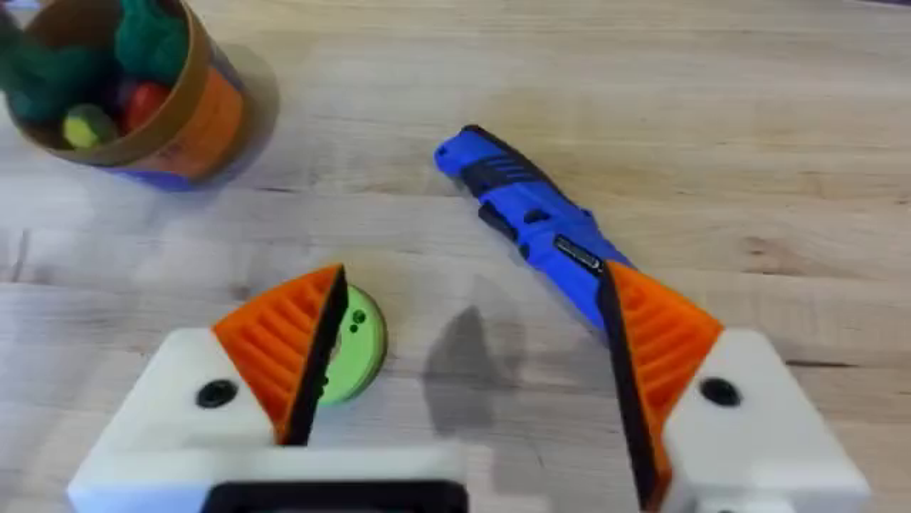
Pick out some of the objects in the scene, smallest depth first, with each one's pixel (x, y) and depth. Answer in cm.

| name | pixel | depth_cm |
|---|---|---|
| yellow-green ball | [84, 126] | 33.6 |
| red ball | [147, 97] | 37.1 |

